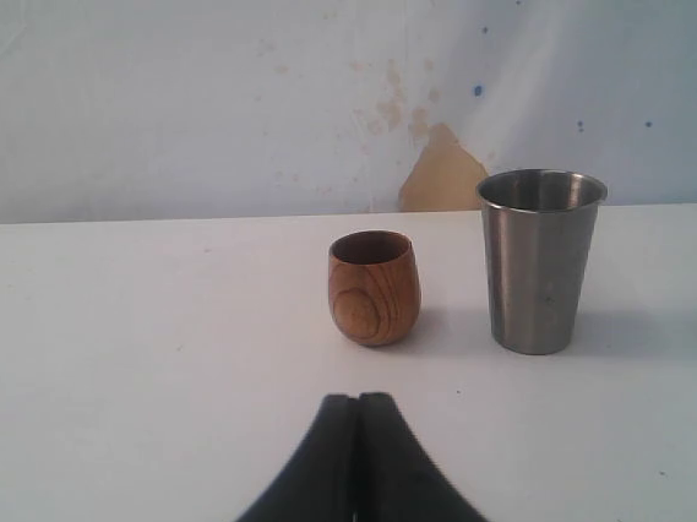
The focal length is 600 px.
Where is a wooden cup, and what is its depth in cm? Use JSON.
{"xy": [374, 288], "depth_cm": 44.3}
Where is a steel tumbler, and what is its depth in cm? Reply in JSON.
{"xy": [542, 260], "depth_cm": 40.7}
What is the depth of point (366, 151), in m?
0.765
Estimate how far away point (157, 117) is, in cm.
77.0
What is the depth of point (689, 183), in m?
0.744
